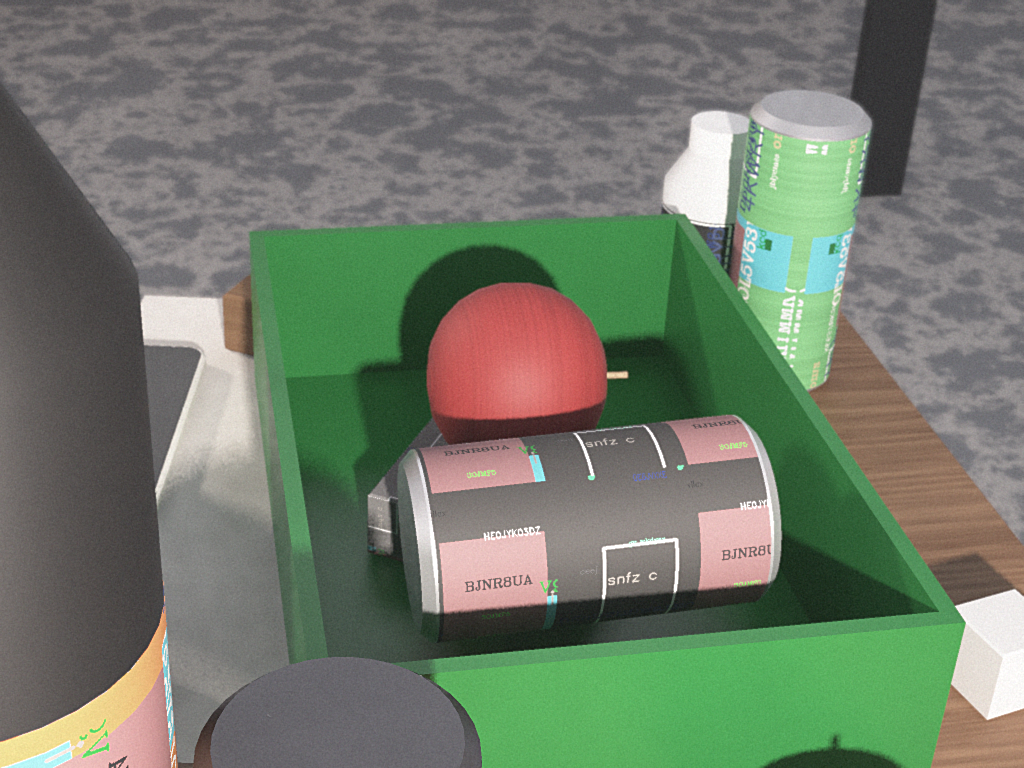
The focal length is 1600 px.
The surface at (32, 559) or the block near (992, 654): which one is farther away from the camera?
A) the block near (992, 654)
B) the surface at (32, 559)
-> A)
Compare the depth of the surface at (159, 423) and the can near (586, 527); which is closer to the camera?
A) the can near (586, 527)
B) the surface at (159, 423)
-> A)
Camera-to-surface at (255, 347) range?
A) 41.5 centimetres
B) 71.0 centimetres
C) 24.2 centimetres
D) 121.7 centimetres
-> B)
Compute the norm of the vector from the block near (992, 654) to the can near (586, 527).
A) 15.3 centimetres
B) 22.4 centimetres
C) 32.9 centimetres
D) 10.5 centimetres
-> A)
